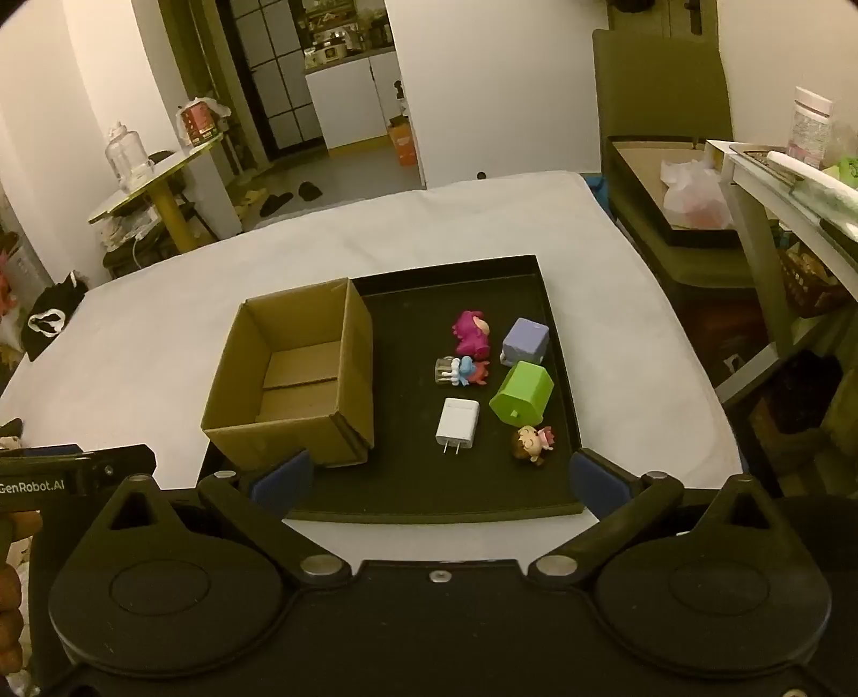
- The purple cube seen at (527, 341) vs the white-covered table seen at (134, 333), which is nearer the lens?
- The purple cube.
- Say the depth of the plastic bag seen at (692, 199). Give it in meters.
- Roughly 0.520 meters.
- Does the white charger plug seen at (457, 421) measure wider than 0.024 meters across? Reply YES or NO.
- YES.
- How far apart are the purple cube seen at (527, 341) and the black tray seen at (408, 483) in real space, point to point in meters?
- Roughly 0.182 meters.
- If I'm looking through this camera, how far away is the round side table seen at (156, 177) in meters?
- Roughly 0.768 meters.
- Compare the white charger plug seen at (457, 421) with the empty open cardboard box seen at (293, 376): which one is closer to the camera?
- The white charger plug.
